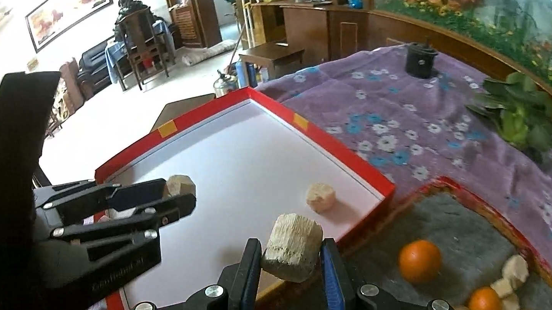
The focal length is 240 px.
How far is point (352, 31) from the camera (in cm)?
118.0
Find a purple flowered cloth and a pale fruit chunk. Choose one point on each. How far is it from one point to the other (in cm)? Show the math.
Purple flowered cloth: pixel (413, 127), depth ≈ 28.2 cm
Pale fruit chunk: pixel (294, 245), depth ≈ 10.8 cm
Offset across the image ≈ 20.0 cm
Depth offset = 28.2 − 10.8 = 17.4 cm
Distance = √(offset across the image² + depth offset²) = √(20.0² + 17.4²) = 26.5 cm
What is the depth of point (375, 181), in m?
0.209
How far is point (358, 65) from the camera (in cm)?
40.9
